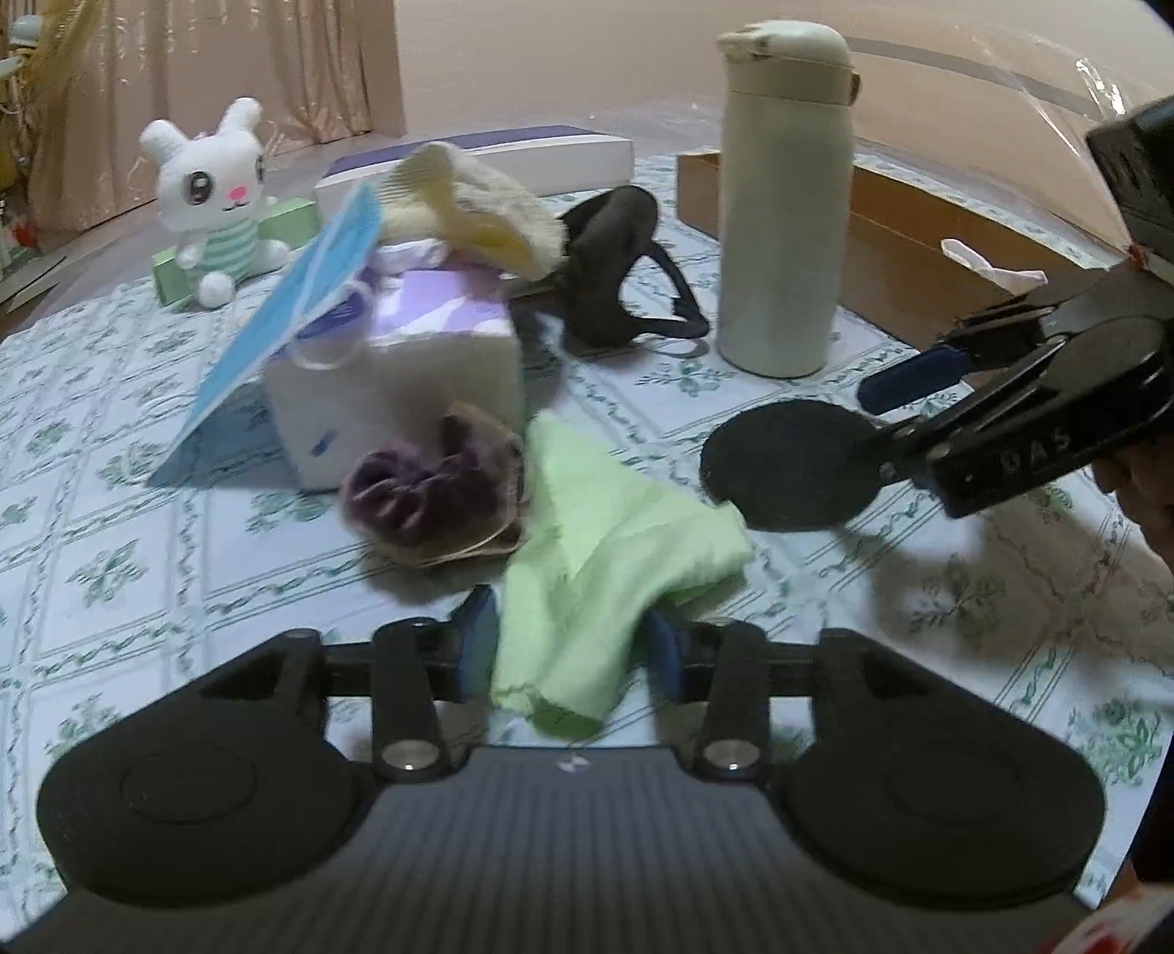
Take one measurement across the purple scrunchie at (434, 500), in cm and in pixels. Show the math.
Real size ≈ 5.9 cm
Edge pixels: (370, 541), (523, 451)
Size in pixels = √((523 − 370)² + (541 − 451)²) = 178 px
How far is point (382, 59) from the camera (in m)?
1.145
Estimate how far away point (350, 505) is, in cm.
15.8
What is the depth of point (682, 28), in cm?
123.5
